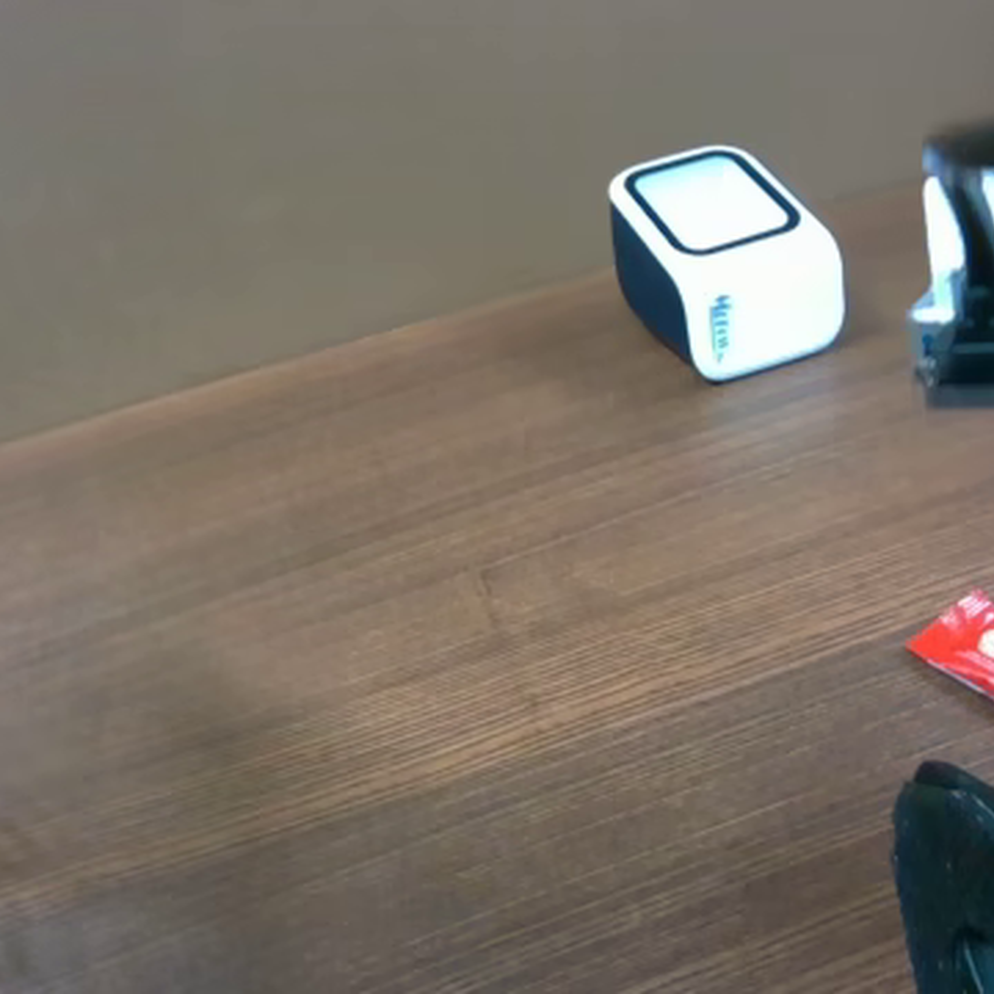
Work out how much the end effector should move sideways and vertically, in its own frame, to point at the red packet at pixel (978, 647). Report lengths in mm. 178 millimetres to the right, 101 millimetres down.
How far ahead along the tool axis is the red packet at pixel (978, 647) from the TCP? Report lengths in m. ~0.172 metres.
